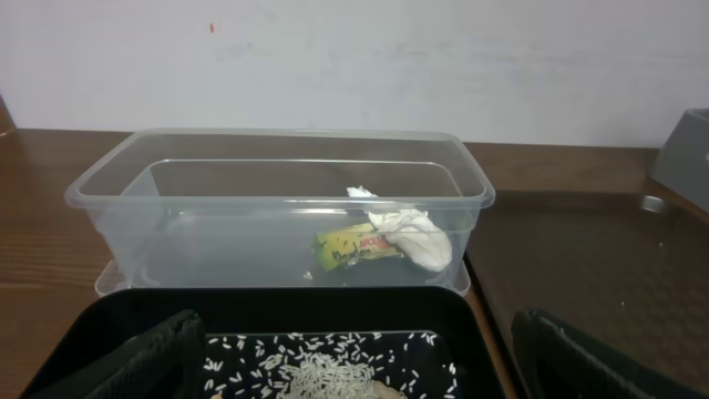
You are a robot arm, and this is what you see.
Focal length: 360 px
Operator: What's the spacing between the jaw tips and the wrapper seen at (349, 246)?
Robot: Around 19.2 cm to the wrapper seen at (349, 246).
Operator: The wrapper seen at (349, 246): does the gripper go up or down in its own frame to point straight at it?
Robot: The gripper should go down.
